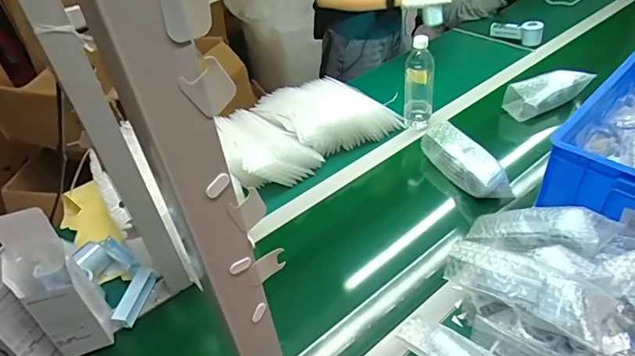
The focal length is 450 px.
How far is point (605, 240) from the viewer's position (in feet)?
2.215

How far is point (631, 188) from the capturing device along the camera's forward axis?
673 millimetres

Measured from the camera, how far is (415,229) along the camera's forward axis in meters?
1.231

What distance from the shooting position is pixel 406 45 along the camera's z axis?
141.5 cm

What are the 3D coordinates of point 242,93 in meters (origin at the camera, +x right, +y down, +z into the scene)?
(-0.290, -0.326, 1.713)

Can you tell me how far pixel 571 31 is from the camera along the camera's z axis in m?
1.279

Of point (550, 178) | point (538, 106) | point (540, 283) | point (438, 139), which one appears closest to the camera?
point (540, 283)

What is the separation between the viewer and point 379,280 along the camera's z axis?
1.255m

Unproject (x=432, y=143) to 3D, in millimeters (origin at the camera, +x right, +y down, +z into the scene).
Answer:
(249, -75, 966)

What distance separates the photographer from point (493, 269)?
61.9cm

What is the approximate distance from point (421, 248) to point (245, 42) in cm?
139.3

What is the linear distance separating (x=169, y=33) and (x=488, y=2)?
1446 mm

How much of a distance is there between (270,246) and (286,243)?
61 millimetres

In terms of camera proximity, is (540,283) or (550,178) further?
(550,178)

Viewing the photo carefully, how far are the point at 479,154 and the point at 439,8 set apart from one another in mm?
495

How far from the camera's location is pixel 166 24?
21.6 cm

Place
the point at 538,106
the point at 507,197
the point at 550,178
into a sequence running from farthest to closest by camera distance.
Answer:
1. the point at 538,106
2. the point at 507,197
3. the point at 550,178

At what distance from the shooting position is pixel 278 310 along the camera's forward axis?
123.1 centimetres

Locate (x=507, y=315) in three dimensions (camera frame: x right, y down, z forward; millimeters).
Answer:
(270, 196, 631)

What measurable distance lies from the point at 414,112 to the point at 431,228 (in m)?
0.313

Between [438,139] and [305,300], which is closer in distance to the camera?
[438,139]

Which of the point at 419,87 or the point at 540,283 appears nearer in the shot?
the point at 540,283

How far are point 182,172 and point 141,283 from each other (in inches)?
23.55
